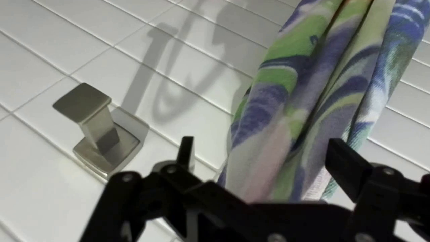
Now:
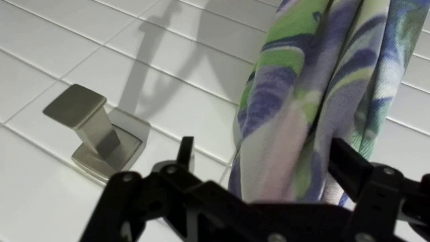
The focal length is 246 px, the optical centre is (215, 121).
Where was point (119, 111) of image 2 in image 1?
[122, 111]
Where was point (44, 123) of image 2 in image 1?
[51, 116]
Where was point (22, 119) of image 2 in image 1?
[30, 109]
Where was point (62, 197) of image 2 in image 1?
[60, 186]
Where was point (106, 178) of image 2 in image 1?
[103, 173]
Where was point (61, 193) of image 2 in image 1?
[59, 182]
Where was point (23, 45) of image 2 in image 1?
[37, 40]
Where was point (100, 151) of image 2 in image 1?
[100, 147]
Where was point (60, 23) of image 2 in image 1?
[74, 21]
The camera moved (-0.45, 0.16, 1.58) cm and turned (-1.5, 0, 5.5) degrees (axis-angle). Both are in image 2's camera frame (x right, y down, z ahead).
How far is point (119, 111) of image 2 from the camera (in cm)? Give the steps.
Match in image 1: (122, 111)
Lens distortion: small
Corrected for the turn = (122, 111) rotated by (1.5, 0, -5.5) degrees = (121, 114)
Shift in y = 114 - 111 = 3 px, too small to triangulate
Estimated depth ≈ 27.6 cm
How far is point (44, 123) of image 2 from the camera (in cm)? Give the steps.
Match in image 1: (51, 116)
Lens distortion: small
Corrected for the turn = (51, 116) rotated by (1.5, 0, -5.5) degrees = (51, 125)
Shift in x = 51 - 44 = 7 px, too small to triangulate
Estimated depth ≈ 26.0 cm
